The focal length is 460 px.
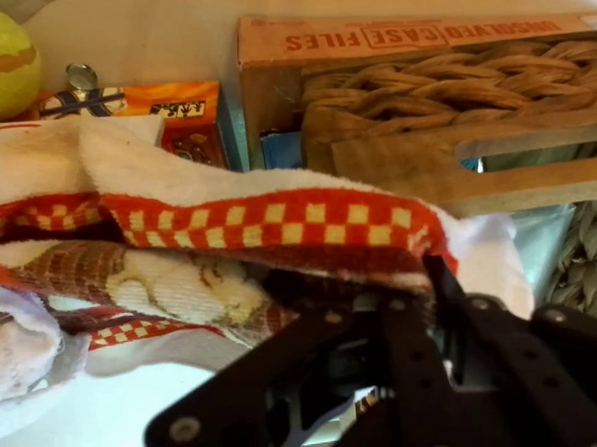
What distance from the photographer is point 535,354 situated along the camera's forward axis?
95mm

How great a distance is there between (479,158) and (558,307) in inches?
3.09

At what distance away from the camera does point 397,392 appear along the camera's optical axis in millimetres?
85

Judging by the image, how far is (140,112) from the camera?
0.280m

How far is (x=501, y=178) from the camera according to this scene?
15.4 cm

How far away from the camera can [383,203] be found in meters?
0.132

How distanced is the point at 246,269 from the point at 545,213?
19.7cm

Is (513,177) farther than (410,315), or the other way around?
(513,177)

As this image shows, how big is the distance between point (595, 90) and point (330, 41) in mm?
138

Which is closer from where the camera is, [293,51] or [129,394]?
[293,51]

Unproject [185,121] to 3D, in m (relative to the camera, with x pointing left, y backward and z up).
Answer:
(0.065, -0.271, 0.059)

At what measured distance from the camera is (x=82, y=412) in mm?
363

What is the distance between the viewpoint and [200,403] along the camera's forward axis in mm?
92

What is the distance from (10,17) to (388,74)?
0.221 metres

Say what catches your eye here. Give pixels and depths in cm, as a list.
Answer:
- brown woven basket (395, 164): 16.8 cm
- cloth (282, 221): 14.0 cm

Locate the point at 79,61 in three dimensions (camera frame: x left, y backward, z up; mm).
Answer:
(135, -296, 101)

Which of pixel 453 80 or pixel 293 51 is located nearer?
pixel 453 80

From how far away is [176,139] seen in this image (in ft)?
0.899
